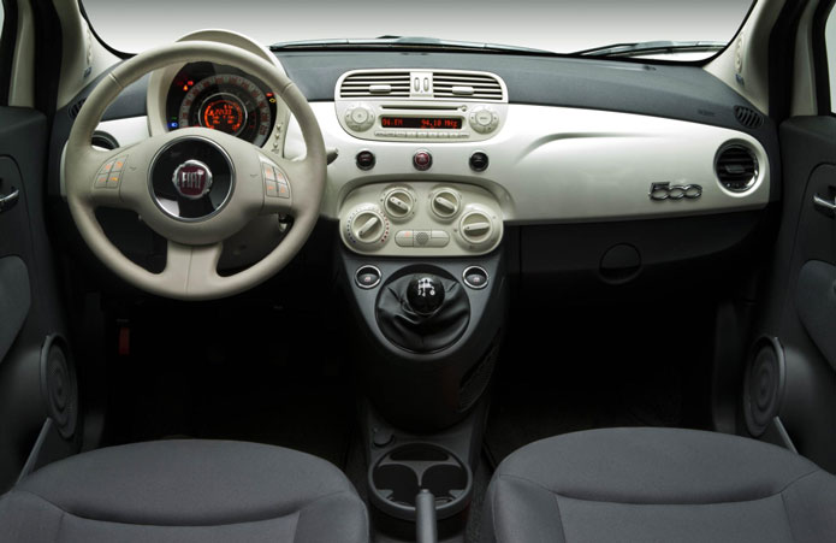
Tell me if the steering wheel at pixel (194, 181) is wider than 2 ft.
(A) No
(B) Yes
A
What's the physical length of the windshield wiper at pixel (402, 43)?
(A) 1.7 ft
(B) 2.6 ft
A
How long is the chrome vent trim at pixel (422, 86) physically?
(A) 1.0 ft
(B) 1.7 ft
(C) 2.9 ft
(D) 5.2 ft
A
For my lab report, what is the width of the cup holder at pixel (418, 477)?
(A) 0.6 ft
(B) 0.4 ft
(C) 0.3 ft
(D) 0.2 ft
A
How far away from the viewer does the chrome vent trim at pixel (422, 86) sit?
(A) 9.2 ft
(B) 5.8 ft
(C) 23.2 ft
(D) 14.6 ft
B
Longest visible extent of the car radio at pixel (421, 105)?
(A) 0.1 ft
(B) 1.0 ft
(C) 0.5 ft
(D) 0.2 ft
B
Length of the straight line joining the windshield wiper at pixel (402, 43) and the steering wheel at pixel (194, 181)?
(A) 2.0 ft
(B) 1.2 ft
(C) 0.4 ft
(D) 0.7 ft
A
